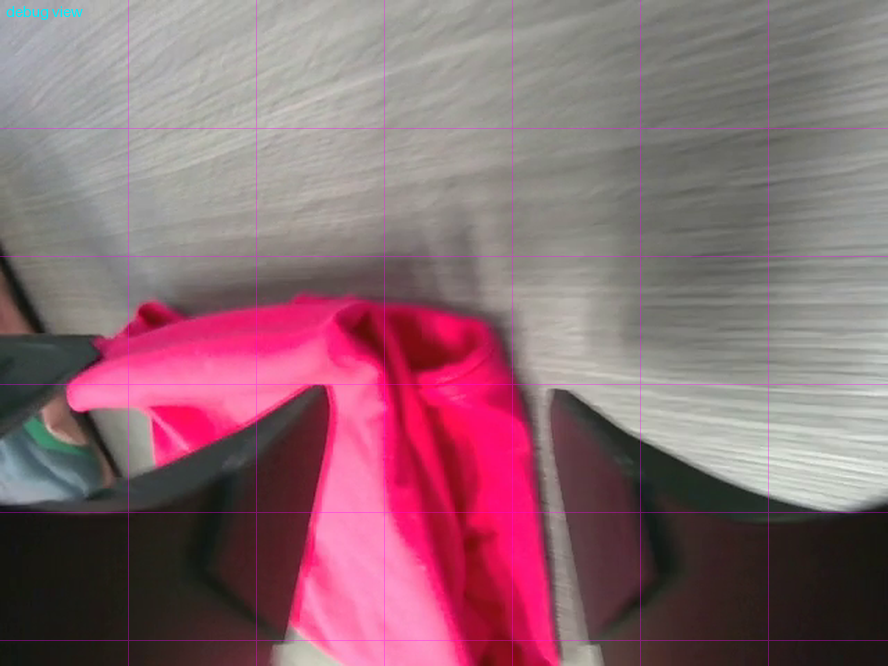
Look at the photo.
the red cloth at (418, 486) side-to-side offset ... 0.007 metres to the left.
